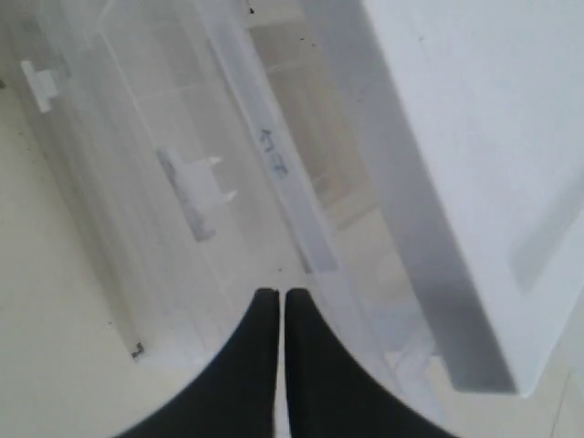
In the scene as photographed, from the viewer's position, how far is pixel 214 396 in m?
0.069

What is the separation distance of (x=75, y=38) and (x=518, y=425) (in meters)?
0.619

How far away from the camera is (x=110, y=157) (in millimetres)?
292

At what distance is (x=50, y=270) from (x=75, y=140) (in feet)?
0.271

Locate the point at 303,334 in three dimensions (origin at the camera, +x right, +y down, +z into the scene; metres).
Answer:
(0.003, 0.027, 0.091)

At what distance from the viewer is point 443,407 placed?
46.5 cm

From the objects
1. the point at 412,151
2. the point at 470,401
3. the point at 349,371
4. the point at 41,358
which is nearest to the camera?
the point at 349,371

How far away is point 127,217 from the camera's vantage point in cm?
29.4

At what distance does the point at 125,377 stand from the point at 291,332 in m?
0.215

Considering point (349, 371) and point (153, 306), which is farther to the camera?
point (153, 306)

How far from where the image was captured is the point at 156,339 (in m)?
0.288

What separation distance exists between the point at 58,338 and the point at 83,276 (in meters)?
0.036

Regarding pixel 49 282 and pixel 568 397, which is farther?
pixel 568 397

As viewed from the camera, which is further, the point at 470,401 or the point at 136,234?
the point at 470,401

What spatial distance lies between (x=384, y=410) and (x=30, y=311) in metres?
0.242

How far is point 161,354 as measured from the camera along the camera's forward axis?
0.287 meters

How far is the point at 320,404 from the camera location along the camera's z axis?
6.7cm

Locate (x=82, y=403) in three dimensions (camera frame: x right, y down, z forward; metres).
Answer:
(-0.115, 0.113, 0.251)

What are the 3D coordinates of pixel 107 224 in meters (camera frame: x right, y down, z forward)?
(-0.116, 0.016, 0.286)

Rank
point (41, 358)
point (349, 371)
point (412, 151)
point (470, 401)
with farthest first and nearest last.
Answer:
point (470, 401)
point (41, 358)
point (412, 151)
point (349, 371)

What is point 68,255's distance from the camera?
26.7cm

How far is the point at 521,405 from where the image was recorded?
0.567m
